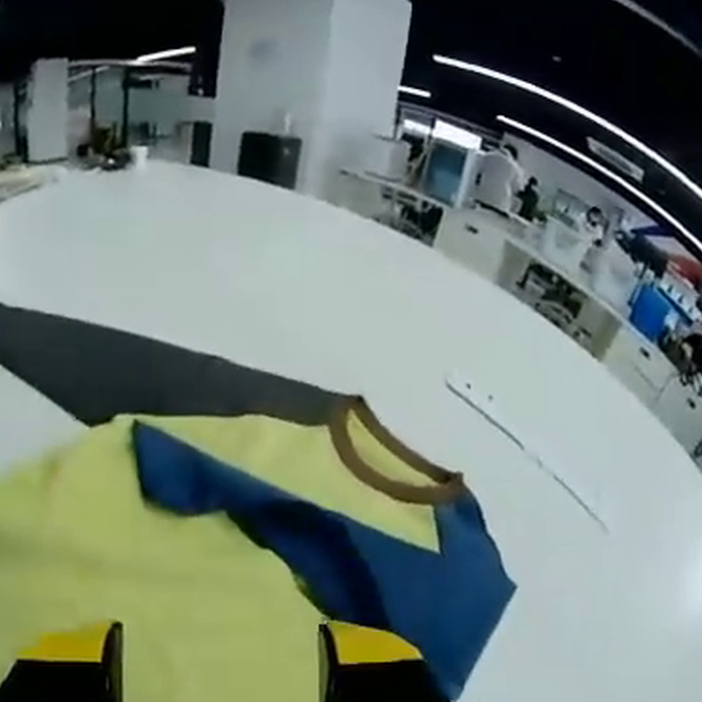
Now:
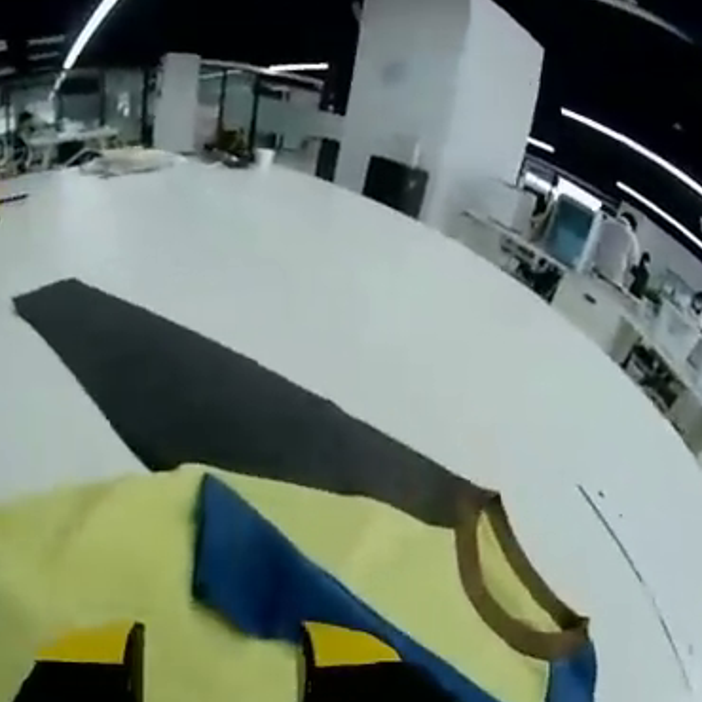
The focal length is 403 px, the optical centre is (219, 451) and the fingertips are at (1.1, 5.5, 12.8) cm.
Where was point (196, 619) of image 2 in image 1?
[149, 512]
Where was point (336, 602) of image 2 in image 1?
[246, 482]
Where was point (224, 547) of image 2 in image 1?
[159, 465]
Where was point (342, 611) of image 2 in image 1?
[252, 487]
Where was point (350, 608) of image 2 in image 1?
[257, 485]
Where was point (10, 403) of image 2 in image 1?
out of view
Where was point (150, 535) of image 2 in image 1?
[105, 470]
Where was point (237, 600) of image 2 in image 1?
[175, 493]
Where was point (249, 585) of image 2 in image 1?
[181, 482]
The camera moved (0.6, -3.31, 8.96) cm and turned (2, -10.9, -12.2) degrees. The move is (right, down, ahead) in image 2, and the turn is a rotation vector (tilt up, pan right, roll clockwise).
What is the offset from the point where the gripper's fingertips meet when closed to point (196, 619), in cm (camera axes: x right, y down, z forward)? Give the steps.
In image 1: (149, 512)
Lens distortion: too large to triangulate
Estimated depth: about 17.8 cm
Right of the camera: about -1.1 cm
Down from the camera: about 7.9 cm
Offset = (right, down, depth) - fingertips = (-1.1, 7.9, 17.8) - (1.1, 5.5, 12.8) = (-2.2, 2.4, 5.0) cm
Would the fingertips close on that exact spot? no
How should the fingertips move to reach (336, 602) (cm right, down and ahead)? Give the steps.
In image 1: (246, 482)
Lens distortion: too large to triangulate
Estimated depth: about 18.1 cm
Right of the camera: about 5.7 cm
Down from the camera: about 7.4 cm
Offset = (right, down, depth) - fingertips = (5.7, 7.4, 18.1) - (1.1, 5.5, 12.8) = (4.6, 1.9, 5.3) cm
Would the fingertips close on that exact spot? no
